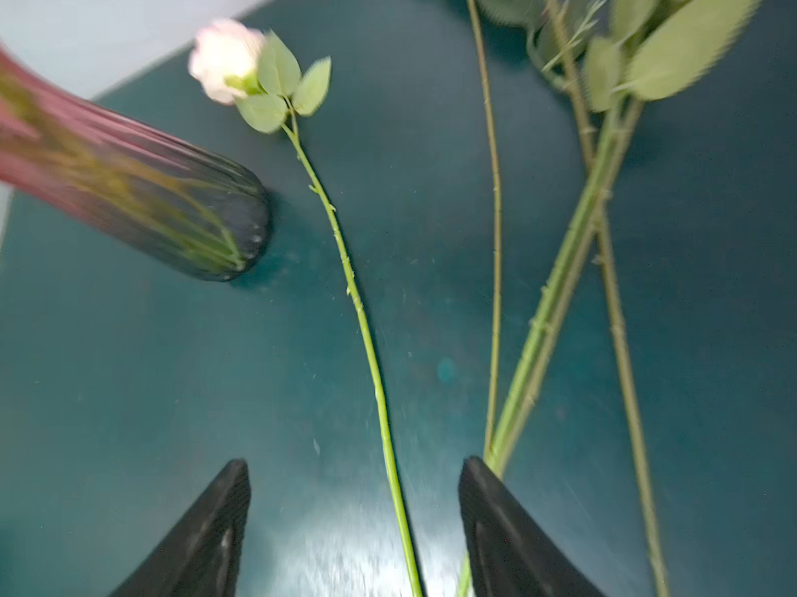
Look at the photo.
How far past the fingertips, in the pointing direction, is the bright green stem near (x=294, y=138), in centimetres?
27.7 centimetres
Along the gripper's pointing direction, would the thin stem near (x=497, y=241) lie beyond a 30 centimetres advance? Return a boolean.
False
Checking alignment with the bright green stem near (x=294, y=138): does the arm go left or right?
Left
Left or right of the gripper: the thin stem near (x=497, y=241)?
Right
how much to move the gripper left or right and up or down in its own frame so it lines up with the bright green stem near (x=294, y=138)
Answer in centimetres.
Left by 5.0 centimetres / up by 5.8 centimetres
